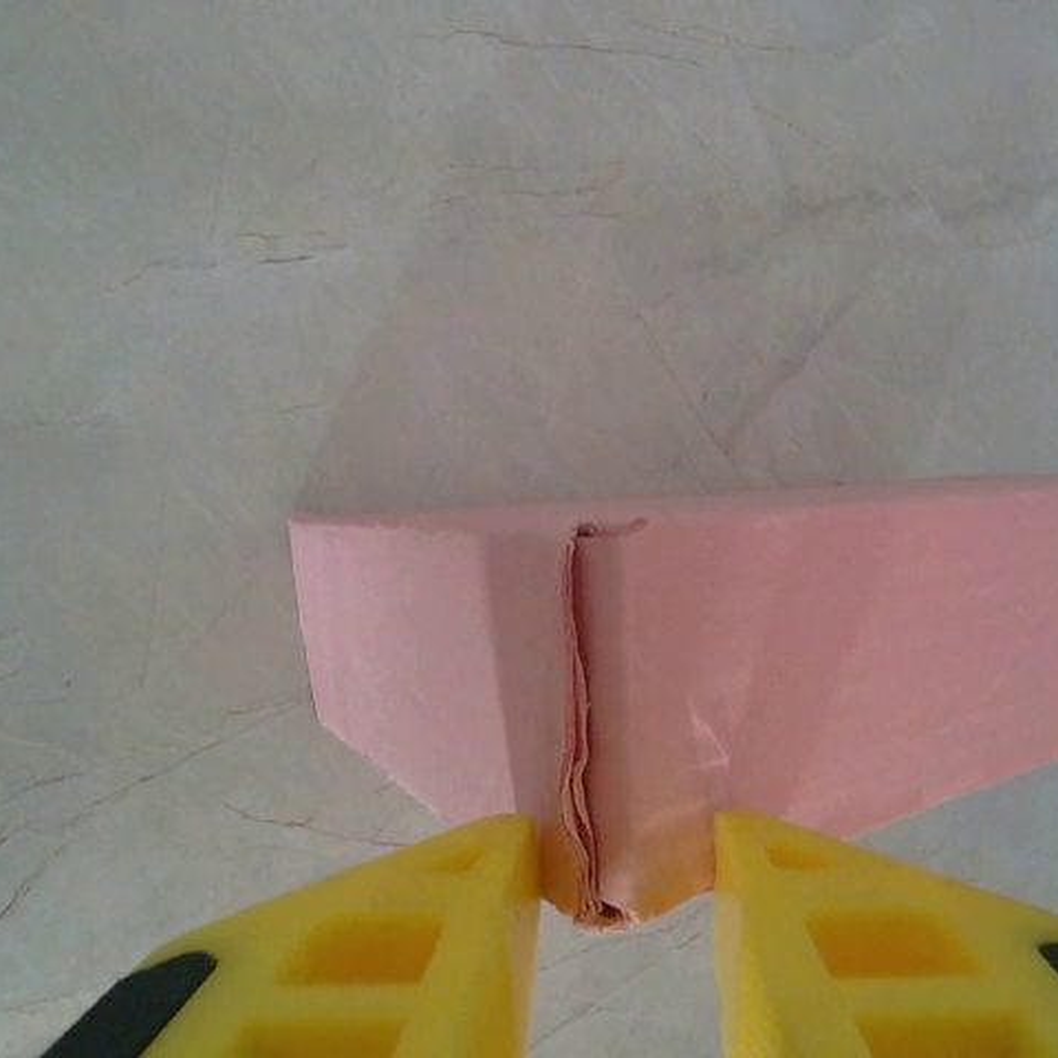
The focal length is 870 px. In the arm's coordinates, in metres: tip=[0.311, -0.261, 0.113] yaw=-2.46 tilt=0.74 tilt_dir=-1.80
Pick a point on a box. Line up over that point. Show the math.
Box: at (869, 638)
Where the gripper would land: (620, 859)
Offset right in the image ≈ 0.030 m
Offset up in the image ≈ 0.022 m
Image right, in the arm's axes = (cos(yaw), sin(yaw)) = (cos(-2.46), sin(-2.46)) = (-0.777, -0.630)
Image up, in the arm's axes = (-sin(yaw), cos(yaw)) = (0.630, -0.777)
Move = offset right × image right + offset up × image up = 0.030 × (-0.777, -0.630) + 0.022 × (0.630, -0.777) = (-0.009, -0.036) m
Target = tip + move = (0.311, -0.261) + (-0.009, -0.036) = (0.302, -0.297) m
Length of the move = √((-0.009)² + (-0.036)²) = 0.037 m
Already lined up (within 0.02 m)? 0.037 ≥ 0.02, so no
